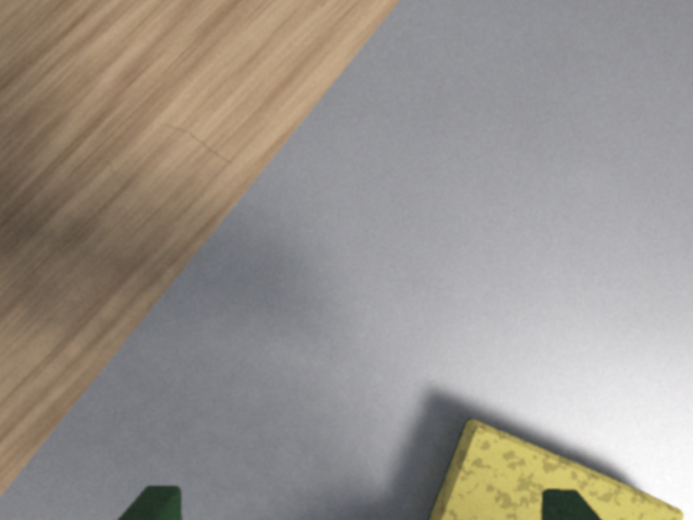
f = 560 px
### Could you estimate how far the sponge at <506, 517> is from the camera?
8.3 in

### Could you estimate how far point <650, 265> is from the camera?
9.9 in

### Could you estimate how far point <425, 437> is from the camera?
9.7 in

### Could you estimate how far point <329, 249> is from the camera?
10.6 in

